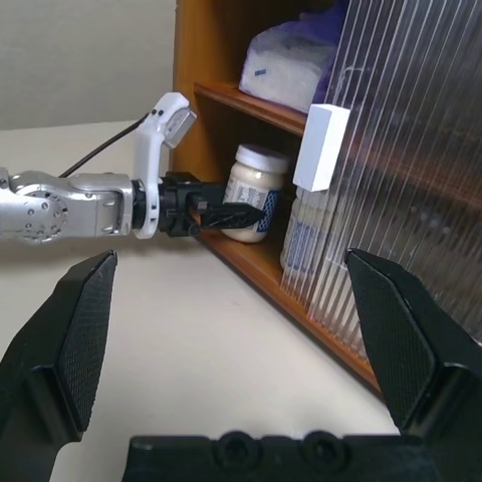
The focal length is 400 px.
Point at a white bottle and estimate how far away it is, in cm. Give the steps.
Position in the image: (257, 178)
Opposite edges: (227, 186), (276, 201)
Apparent size = √((276 - 227)² + (201 - 186)²) = 51 px
True size ≈ 5.0 cm
Distance from the camera = focal length × true size / apparent size = 400 × 5.0 / 51 = 39.2 cm
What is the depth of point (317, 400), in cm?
28.6
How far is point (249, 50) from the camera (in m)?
0.346
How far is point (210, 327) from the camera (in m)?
0.336
